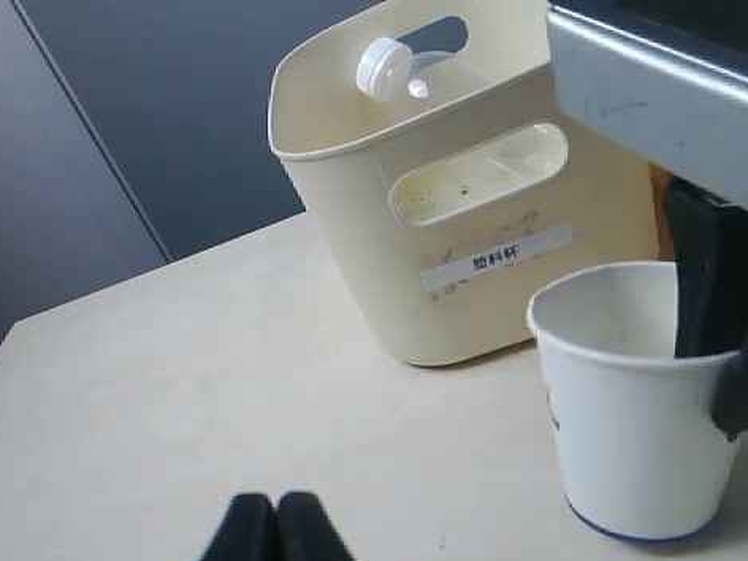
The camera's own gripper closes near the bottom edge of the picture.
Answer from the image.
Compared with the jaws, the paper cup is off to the right.
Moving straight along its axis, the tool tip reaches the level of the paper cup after 6 inches.
